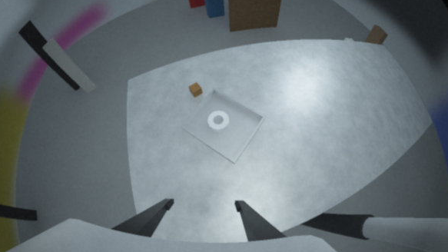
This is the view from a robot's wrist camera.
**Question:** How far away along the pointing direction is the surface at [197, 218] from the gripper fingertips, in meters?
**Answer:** Roughly 0.287 m.

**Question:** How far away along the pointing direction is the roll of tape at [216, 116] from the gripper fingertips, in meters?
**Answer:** Roughly 0.370 m.

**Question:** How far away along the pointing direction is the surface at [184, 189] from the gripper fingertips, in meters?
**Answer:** Roughly 0.319 m.

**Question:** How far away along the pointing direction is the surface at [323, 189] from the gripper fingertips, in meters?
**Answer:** Roughly 0.276 m.

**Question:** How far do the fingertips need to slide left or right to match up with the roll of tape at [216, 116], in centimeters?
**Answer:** Should be 1.2 cm right.

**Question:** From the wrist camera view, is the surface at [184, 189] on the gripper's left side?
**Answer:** Yes.

